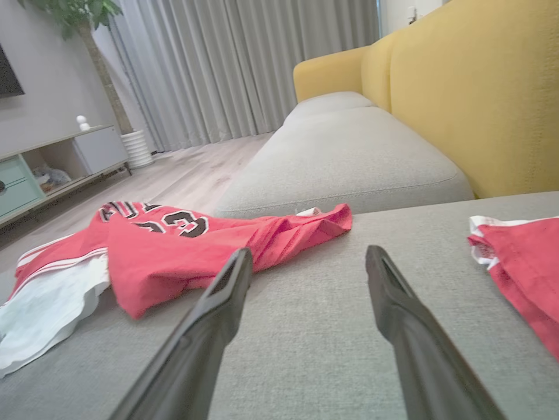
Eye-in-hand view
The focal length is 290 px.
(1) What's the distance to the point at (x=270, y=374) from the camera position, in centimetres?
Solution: 18 cm.
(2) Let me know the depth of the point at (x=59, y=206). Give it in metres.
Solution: 2.46 m.
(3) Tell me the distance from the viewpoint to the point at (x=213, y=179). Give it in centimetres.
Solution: 219 cm.
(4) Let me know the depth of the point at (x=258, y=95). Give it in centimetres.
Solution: 356 cm.
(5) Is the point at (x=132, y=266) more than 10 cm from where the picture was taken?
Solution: Yes.
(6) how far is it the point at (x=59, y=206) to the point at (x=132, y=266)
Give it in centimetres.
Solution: 274 cm.
